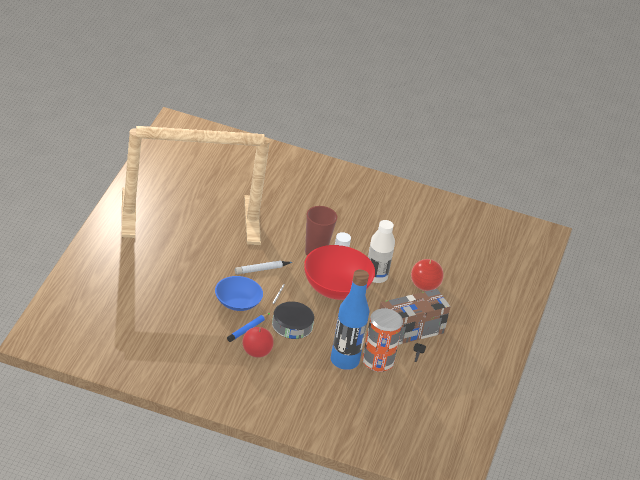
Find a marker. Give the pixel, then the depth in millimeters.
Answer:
(261, 267), 4111 millimeters

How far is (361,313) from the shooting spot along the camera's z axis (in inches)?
150.83

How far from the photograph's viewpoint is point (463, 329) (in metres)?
4.061

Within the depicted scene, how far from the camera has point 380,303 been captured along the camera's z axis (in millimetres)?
3978

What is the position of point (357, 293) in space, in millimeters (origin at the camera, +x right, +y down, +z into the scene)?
(74, 106, 3808)

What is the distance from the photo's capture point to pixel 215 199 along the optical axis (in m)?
4.286

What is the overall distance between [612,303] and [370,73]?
1.231m

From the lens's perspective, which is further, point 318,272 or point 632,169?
point 632,169

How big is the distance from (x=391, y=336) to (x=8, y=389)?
1.461 metres

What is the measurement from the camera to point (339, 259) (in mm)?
4143

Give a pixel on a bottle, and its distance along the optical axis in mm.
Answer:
(382, 250), 4082 mm

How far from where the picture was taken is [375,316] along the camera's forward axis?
3.871 meters

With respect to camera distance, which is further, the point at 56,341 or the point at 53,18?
the point at 53,18

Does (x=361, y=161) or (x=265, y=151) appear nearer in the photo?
(x=265, y=151)

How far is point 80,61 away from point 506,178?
4.581 feet

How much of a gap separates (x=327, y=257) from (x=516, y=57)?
249.4 cm

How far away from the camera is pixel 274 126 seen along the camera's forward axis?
5982 millimetres

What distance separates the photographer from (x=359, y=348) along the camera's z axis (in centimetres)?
389.5

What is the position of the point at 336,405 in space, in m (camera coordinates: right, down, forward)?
(0.033, 0.329, 3.837)
